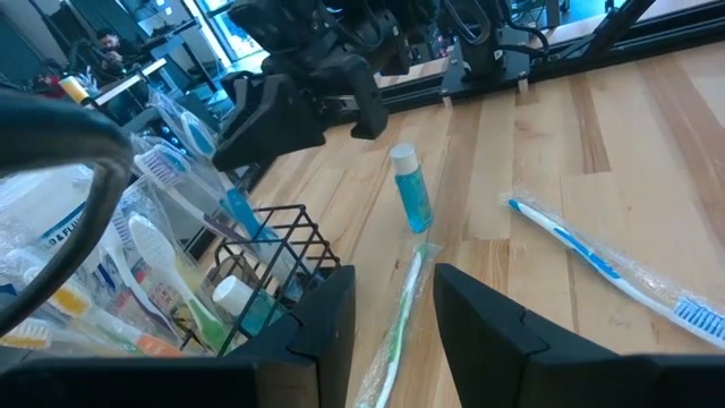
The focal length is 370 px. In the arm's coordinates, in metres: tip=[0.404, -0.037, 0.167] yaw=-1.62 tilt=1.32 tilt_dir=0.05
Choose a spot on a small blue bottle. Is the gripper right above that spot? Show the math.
Small blue bottle: pixel (409, 171)
Going straight down, the gripper lands: below the picture
Error right in the picture ≈ -0.003 m
Error up in the picture ≈ 0.213 m
Picture right, in the arm's axes = (cos(yaw), sin(yaw)) = (cos(-1.62), sin(-1.62)) = (-0.049, -0.999)
Picture up, in the arm's axes = (-sin(yaw), cos(yaw)) = (0.999, -0.049)
Move = error right · picture right + error up · picture up = -0.003 · (-0.049, -0.999) + 0.213 · (0.999, -0.049) = (0.213, -0.007) m
Target = tip + move = (0.404, -0.037) + (0.213, -0.007) = (0.617, -0.044) m
Distance to move = √(0.213² + (-0.007)²) = 0.213 m
Lined up (within 0.02 m)? 0.213 ≥ 0.02, so no
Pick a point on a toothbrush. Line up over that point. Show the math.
Toothbrush: pixel (154, 247)
Going straight down, the gripper lands: below the picture
Error right in the picture ≈ -0.122 m
Error up in the picture ≈ 0.057 m
Picture right, in the arm's axes = (cos(yaw), sin(yaw)) = (cos(-1.62), sin(-1.62)) = (-0.049, -0.999)
Picture up, in the arm's axes = (-sin(yaw), cos(yaw)) = (0.999, -0.049)
Move = error right · picture right + error up · picture up = -0.122 · (-0.049, -0.999) + 0.057 · (0.999, -0.049) = (0.063, 0.119) m
Target = tip + move = (0.404, -0.037) + (0.063, 0.119) = (0.467, 0.082) m
Distance to move = √(0.063² + 0.119²) = 0.135 m
Already lined up (within 0.02 m)? 0.135 ≥ 0.02, so no
